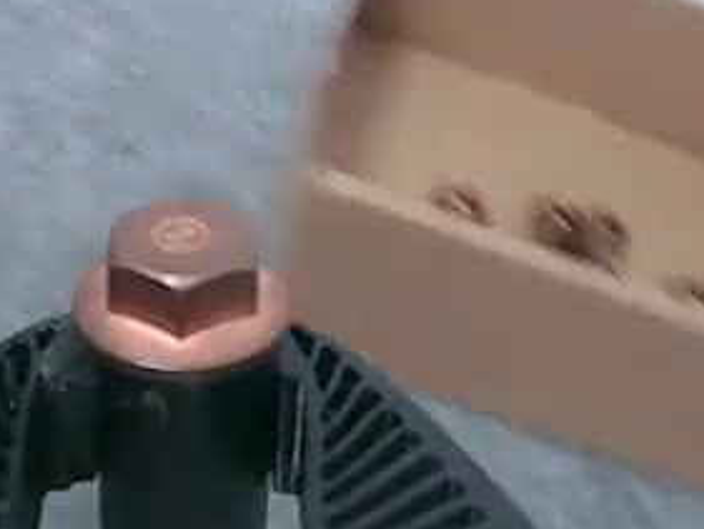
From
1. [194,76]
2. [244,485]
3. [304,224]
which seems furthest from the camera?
[194,76]

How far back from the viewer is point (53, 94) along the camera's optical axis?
0.390 meters

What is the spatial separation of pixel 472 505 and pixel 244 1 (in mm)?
393

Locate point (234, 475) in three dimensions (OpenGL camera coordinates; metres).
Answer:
(-0.013, -0.022, -0.124)

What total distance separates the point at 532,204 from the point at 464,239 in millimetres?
136

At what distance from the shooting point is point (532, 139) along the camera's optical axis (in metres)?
0.472

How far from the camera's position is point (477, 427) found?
1.183ft

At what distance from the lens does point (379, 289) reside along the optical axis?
1.092ft

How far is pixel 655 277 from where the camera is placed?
43.9 centimetres

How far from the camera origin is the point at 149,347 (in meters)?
0.112

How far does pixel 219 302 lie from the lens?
0.114 m

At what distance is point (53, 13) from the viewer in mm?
417

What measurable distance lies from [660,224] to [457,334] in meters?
0.156

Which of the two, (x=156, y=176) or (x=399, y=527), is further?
(x=156, y=176)

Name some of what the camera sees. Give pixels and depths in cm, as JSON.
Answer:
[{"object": "black sleeve", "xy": [184, 492], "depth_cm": 12.2}]

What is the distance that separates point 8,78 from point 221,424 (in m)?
0.300

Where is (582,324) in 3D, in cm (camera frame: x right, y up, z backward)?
(6.5, -1.6, -33.0)

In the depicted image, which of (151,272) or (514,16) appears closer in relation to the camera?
(151,272)
